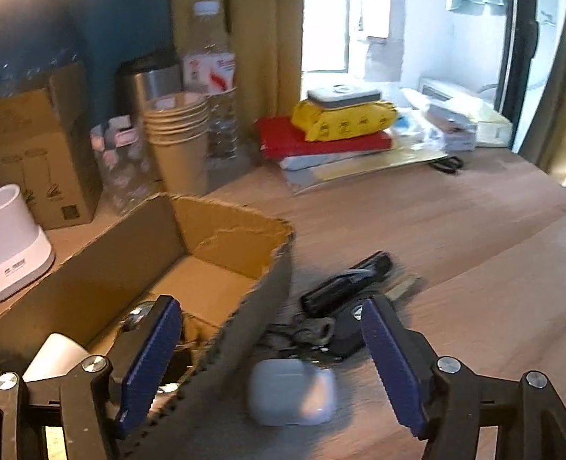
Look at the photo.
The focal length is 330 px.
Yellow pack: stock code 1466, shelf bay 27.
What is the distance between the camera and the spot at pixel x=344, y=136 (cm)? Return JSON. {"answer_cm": 41.1}
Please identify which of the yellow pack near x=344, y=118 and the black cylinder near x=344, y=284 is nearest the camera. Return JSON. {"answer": "black cylinder"}
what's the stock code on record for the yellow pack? The yellow pack's stock code is 1466.
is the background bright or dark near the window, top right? It's bright there, with the window area close to washed out.
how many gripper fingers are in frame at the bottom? Two gripper fingers are in frame.
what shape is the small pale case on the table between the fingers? Rounded rectangle
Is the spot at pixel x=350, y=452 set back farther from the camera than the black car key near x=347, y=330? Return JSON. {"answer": false}
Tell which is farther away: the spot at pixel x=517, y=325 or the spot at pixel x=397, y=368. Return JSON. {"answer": "spot at pixel x=517, y=325"}
